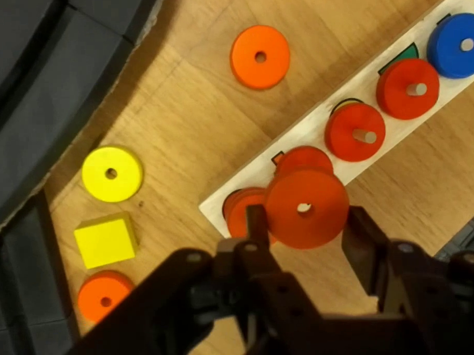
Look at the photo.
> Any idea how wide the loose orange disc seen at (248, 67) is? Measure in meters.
~0.036 m.
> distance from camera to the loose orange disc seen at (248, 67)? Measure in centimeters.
~23.2 cm.
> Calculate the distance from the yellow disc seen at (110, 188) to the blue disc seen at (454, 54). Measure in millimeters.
~225 mm.
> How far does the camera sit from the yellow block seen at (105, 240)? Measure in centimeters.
~24.3 cm.
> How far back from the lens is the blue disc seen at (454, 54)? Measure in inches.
~9.0 in.
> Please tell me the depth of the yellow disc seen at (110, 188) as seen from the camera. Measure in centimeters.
~24.1 cm.
